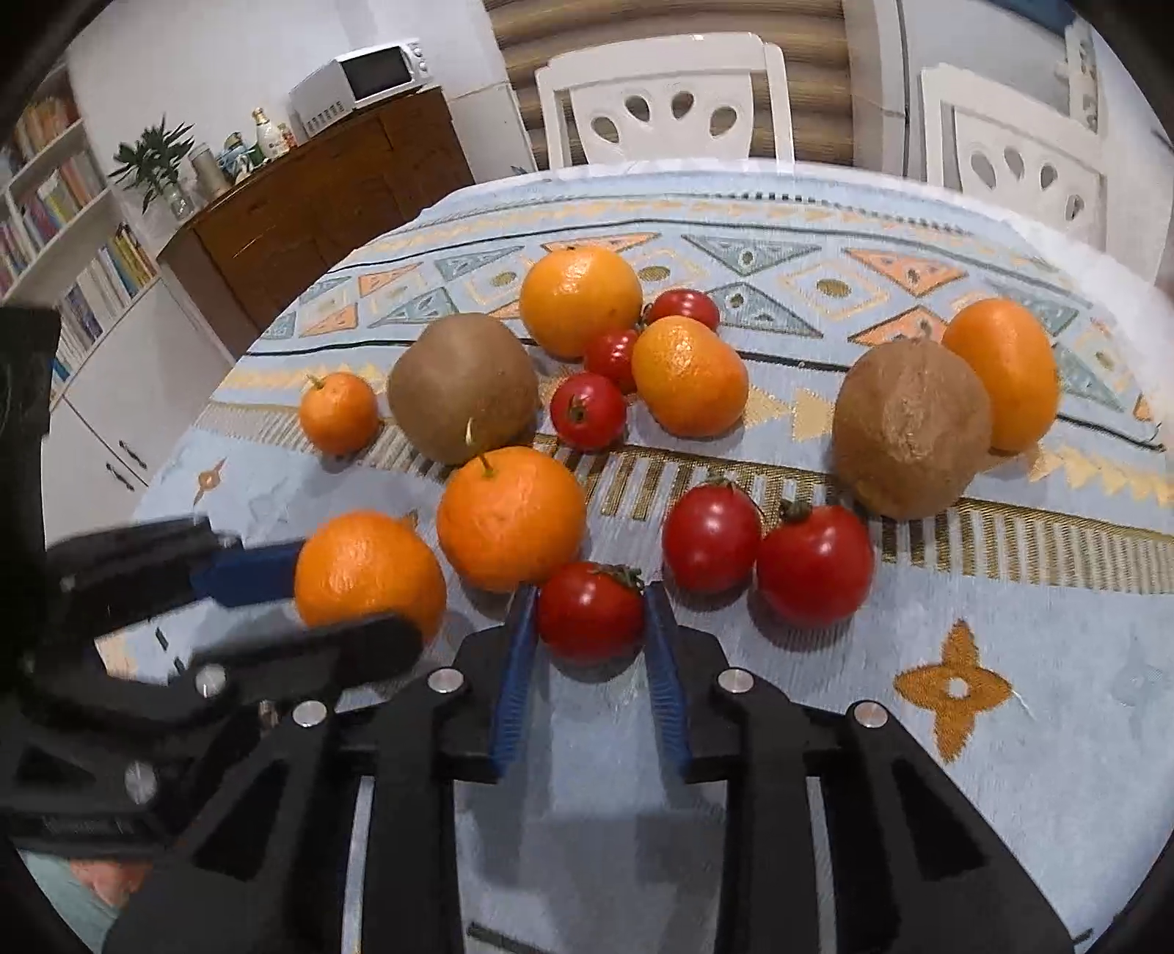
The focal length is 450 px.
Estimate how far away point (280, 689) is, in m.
0.067
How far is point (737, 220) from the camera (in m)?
0.253
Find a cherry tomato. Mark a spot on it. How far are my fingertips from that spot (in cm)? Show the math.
Where the fingertips would meet: pixel (591, 609), depth ≈ 12.9 cm
Cherry tomato: pixel (591, 607), depth ≈ 11.0 cm
Forward = object depth − fingertip depth = 11.0 − 12.9 = -1.9 cm
Right of the fingertips ≈ 0.0 cm
Down from the fingertips ≈ -0.6 cm
Straight-line distance = √(forward² + right² + down²) = √((-1.9)² + 0.0² + (-0.6)²) = 2.0 cm
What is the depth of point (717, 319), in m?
0.181
